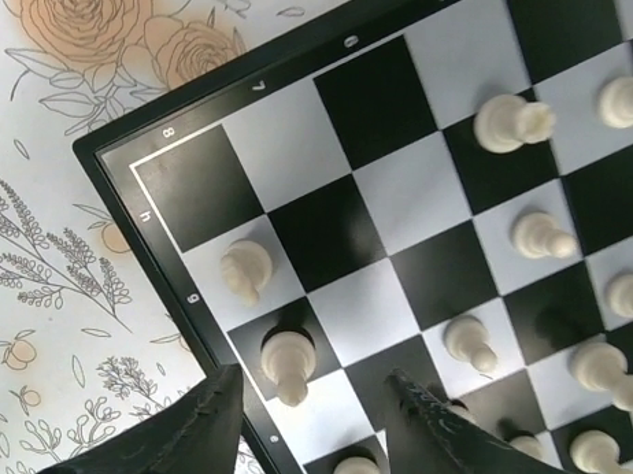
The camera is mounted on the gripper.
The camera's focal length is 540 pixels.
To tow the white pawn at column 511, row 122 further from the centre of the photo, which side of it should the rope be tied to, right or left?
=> Right
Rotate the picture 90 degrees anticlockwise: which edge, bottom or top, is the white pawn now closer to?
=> Top
